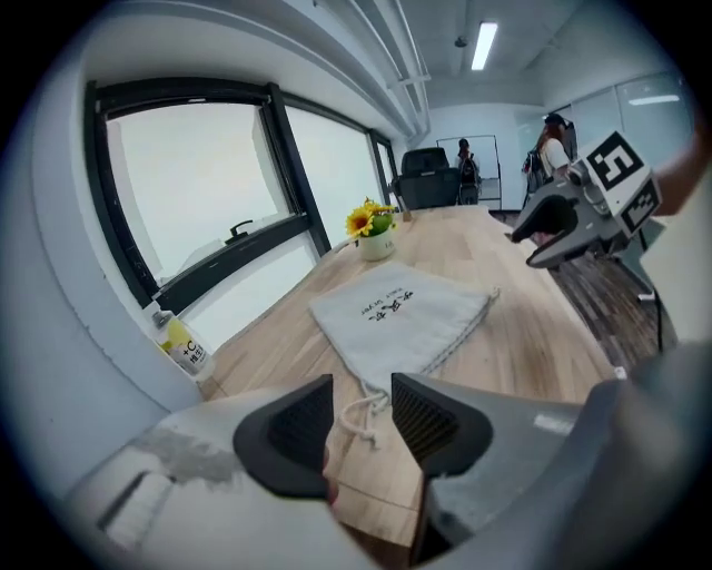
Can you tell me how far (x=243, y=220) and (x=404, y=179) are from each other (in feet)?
3.425

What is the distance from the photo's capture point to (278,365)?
0.270m

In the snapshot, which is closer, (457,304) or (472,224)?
(457,304)

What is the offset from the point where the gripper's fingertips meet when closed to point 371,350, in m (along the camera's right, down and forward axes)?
(0.008, 0.039, 0.134)

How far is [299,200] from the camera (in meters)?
0.890

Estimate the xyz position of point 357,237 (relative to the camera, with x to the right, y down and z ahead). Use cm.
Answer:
(-1.0, -16.6, 53.1)

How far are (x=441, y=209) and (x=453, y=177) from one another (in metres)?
0.316

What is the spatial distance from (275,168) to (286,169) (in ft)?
0.226

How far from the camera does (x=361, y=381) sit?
0.210m

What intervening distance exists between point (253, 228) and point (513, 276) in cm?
99.5

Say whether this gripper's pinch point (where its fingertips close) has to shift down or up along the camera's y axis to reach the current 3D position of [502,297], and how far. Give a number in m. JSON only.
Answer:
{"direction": "up", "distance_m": 0.036}

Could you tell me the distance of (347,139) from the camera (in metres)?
1.394

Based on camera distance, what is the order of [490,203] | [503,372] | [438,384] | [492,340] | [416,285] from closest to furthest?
[438,384]
[503,372]
[492,340]
[416,285]
[490,203]

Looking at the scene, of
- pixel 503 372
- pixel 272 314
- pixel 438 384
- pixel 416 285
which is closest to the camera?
pixel 438 384

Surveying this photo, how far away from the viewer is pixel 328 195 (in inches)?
46.82

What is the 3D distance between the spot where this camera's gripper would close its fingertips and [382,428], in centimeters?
11.2

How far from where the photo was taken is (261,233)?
27.76 inches

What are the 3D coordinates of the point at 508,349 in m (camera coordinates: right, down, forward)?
(0.205, 0.084, 0.180)

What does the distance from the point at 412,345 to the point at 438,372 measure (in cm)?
5.3

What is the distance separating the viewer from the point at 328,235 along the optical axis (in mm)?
1202

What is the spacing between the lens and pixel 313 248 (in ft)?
3.537

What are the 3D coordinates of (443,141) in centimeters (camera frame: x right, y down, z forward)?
(164.0, -291.8, 249.8)

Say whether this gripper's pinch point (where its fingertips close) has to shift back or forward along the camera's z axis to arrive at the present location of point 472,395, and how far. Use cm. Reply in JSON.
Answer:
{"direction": "back", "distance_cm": 5.6}

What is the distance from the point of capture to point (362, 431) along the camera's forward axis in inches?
6.11

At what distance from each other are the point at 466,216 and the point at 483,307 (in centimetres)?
71.1

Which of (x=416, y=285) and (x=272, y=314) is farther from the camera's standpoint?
(x=272, y=314)

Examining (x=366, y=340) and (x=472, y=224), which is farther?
(x=472, y=224)
